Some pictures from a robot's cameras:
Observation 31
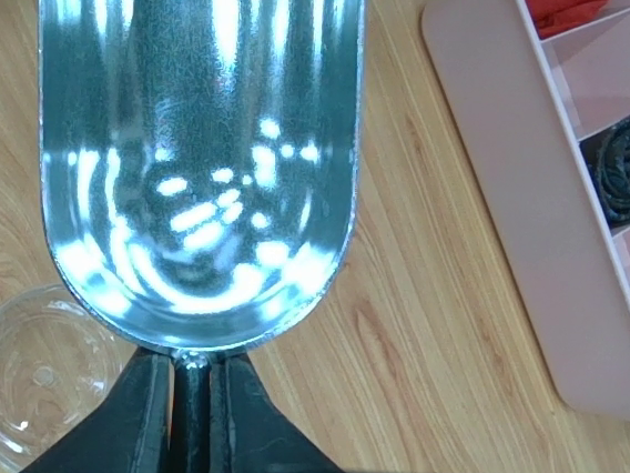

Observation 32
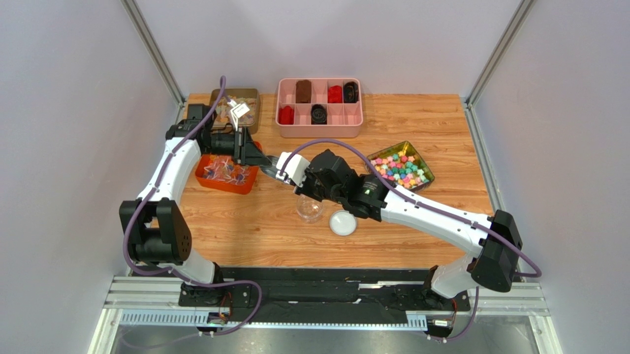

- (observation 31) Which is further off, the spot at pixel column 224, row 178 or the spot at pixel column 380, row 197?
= spot at pixel column 380, row 197
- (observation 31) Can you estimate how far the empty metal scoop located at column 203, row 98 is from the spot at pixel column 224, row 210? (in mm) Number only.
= 18
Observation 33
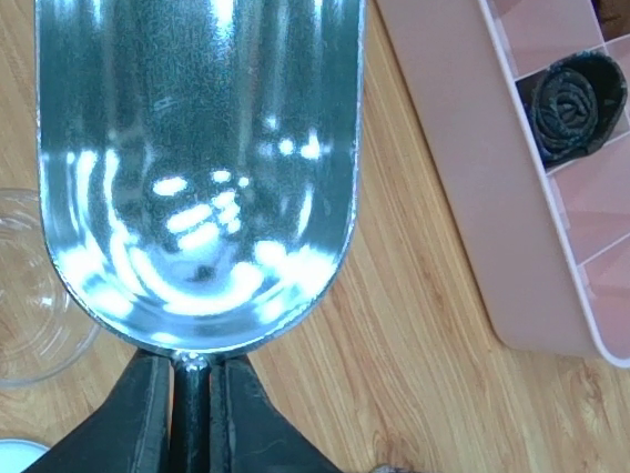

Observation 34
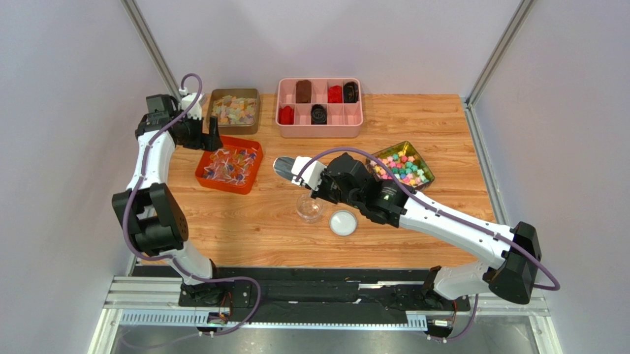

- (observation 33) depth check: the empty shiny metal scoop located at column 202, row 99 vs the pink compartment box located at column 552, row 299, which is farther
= pink compartment box
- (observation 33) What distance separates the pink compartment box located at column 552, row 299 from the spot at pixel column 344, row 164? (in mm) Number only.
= 371
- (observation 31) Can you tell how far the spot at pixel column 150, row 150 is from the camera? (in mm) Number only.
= 111
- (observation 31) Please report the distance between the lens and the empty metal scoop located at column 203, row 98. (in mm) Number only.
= 112
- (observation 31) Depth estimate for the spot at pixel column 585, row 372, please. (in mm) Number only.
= 469
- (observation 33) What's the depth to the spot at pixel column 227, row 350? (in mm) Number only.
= 114
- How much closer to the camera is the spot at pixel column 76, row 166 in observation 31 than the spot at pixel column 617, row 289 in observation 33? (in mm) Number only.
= 446
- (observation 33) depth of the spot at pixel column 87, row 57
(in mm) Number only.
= 108
